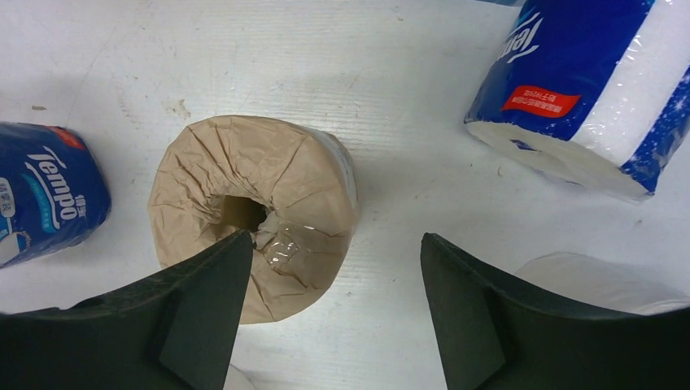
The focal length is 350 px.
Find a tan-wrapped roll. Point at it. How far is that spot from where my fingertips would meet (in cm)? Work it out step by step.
Where the fingertips would meet: at (335, 237), depth ≈ 14.9 cm
Tan-wrapped roll: at (277, 162), depth ≈ 16.7 cm
Forward = object depth - fingertip depth = 16.7 - 14.9 = 1.8 cm
Right of the fingertips ≈ -2.8 cm
Down from the fingertips ≈ -3.3 cm
Distance = √(forward² + right² + down²) = √(1.8² + (-2.8)² + (-3.3)²) = 4.7 cm
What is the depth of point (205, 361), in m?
0.10
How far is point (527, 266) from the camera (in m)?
0.27
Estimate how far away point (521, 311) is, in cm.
6.7
